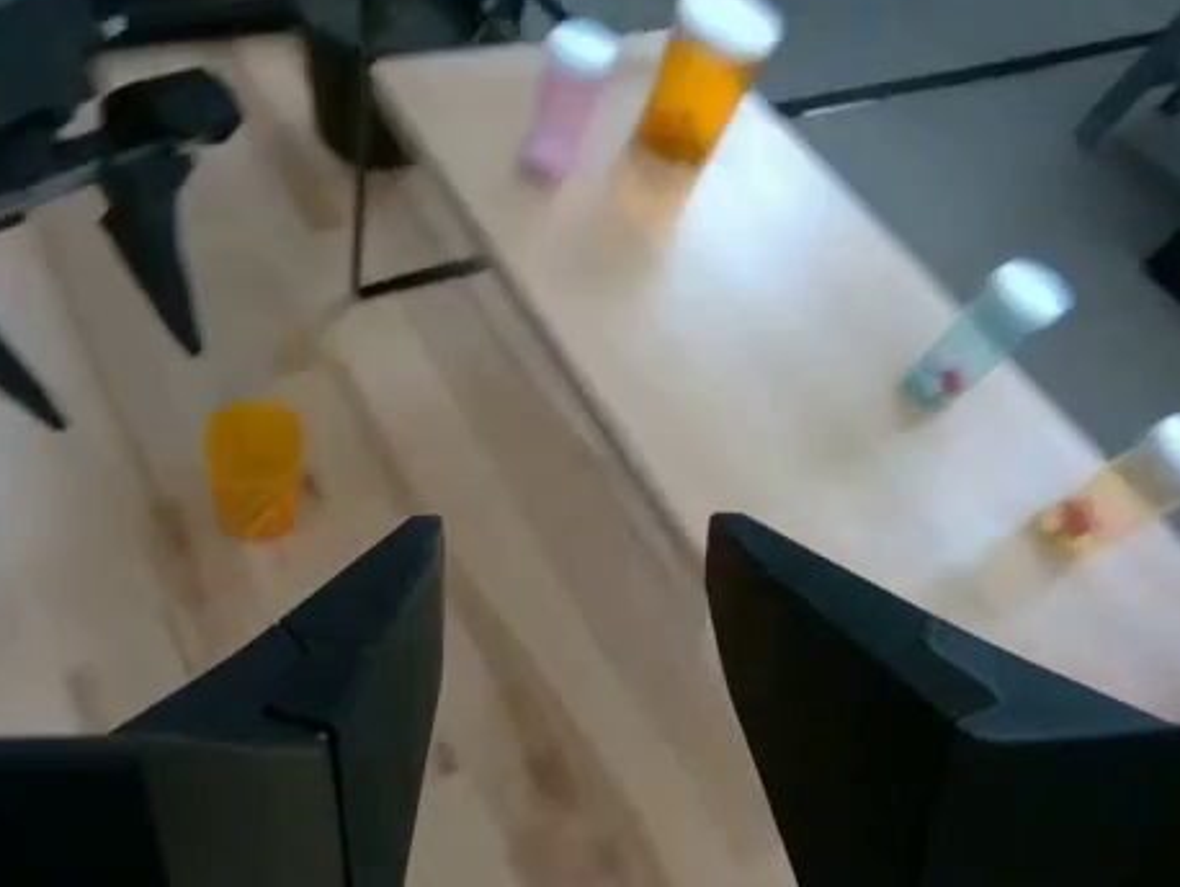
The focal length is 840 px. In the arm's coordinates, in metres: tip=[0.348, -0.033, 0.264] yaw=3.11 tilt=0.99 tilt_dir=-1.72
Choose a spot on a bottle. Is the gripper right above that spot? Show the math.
Bottle: at (256, 465)
Going straight down, the gripper lands at: (416, 863)
Gap right in the image ~ -0.084 m
Gap up in the image ~ 0.144 m
Image right, in the arm's axes = (cos(yaw), sin(yaw)) = (cos(3.11), sin(3.11)) = (-1.000, 0.032)
Image up, in the arm's axes = (-sin(yaw), cos(yaw)) = (-0.032, -1.000)
Move = gap right * image right + gap up * image up = -0.084 * (-1.000, 0.032) + 0.144 * (-0.032, -1.000) = (0.079, -0.147) m
Goal = tip + move = (0.348, -0.033) + (0.079, -0.147) = (0.427, -0.180) m
Distance to move = sqrt(0.079**2 + (-0.147)**2) = 0.167 m
Lined up (within 0.02 m)? 0.167 >= 0.02, so no
